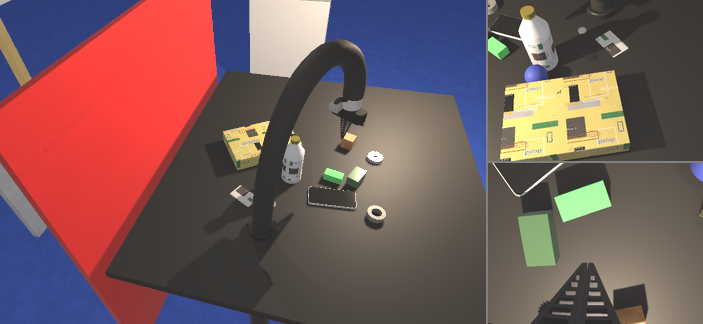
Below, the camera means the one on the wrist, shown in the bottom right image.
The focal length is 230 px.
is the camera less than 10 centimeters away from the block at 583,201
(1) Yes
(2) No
(2)
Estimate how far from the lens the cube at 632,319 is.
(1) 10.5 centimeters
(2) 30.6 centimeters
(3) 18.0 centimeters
(2)
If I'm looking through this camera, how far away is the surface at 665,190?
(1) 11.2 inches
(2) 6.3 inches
(1)
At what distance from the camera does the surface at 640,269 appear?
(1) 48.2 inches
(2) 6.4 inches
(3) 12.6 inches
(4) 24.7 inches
(3)
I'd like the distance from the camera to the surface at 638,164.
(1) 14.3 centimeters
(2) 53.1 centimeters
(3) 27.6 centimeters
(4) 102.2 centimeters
(3)
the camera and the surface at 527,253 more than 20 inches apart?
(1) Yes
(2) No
(2)
